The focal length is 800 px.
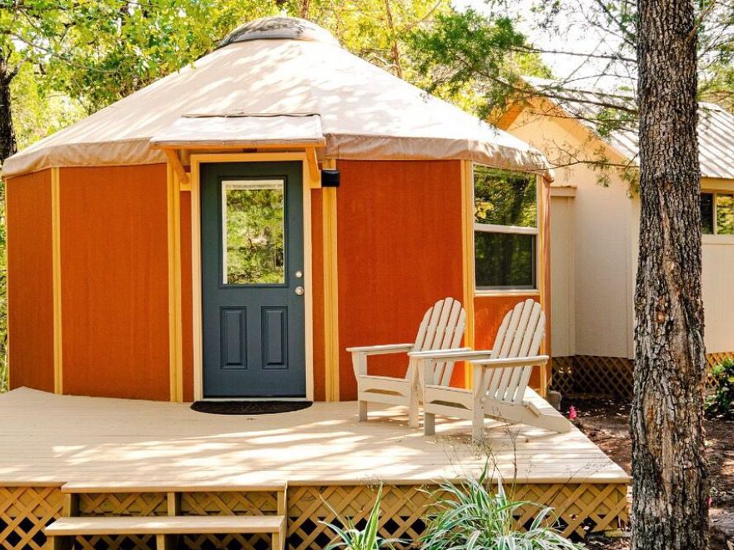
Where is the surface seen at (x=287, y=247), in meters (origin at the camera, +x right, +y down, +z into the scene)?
(-0.61, -0.21, 6.12)

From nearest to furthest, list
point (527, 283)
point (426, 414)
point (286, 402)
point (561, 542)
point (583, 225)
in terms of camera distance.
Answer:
point (561, 542)
point (426, 414)
point (286, 402)
point (527, 283)
point (583, 225)

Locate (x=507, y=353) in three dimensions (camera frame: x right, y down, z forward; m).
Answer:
(0.90, 0.51, 5.21)

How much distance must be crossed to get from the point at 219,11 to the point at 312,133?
23.8 ft

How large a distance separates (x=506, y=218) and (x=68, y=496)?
441cm

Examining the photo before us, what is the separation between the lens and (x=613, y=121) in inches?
220

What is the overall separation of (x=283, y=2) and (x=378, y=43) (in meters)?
2.50

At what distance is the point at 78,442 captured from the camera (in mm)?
4622

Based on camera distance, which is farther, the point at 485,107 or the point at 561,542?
the point at 485,107

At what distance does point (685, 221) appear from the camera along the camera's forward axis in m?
3.07

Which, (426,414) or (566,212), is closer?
(426,414)

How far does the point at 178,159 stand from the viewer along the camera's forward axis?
577 centimetres

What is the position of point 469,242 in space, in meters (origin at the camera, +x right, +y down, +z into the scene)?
(0.80, -0.26, 6.33)

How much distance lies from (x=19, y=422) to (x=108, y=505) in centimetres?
196

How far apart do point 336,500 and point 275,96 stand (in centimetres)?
377

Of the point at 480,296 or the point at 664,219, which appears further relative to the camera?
the point at 480,296

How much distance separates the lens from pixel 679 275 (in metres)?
3.05

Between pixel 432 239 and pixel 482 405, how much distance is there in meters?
1.86

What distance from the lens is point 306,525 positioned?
12.9 ft

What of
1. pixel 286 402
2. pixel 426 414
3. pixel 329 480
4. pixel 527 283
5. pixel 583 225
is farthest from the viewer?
pixel 583 225

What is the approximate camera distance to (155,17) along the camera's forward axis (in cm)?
650

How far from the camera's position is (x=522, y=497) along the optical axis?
3868 millimetres

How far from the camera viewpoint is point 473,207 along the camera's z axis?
6371 millimetres
